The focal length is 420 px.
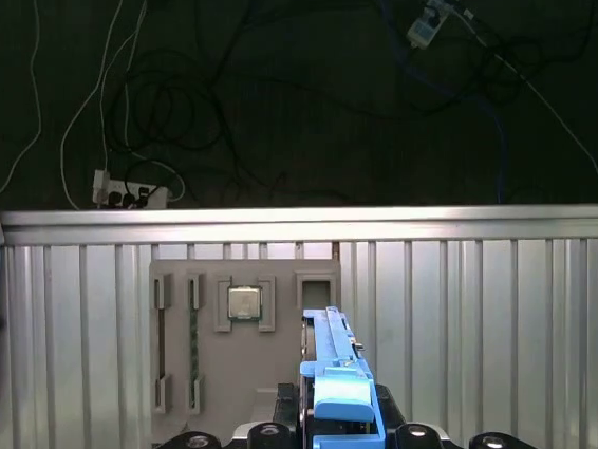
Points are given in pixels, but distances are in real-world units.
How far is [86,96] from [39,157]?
0.241m

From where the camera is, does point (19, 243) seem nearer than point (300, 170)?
Yes

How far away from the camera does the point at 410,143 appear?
4.305ft

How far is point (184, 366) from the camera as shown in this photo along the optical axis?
0.448 meters

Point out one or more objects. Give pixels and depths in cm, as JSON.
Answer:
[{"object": "grey fixture plate", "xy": [199, 340], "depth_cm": 45.0}, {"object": "processor chip", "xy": [244, 301], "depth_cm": 44.0}, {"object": "ribbed metal table", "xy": [478, 331], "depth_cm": 45.8}, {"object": "disk", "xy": [335, 353], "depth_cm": 17.1}]

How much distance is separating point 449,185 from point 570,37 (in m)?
0.605

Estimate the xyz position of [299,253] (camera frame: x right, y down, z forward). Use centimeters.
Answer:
(0.1, 3.2, 46.2)

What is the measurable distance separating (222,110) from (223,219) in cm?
93.2

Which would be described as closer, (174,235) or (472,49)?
(174,235)

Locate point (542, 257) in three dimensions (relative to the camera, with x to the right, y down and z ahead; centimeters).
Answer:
(27.4, 3.7, 45.9)

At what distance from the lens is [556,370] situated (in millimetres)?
456

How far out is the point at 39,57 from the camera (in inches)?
52.71

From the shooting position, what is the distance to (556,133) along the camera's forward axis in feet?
4.314

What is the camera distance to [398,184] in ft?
4.297

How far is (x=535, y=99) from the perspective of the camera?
131.4cm

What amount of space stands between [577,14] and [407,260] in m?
1.339

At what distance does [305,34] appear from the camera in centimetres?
131.3
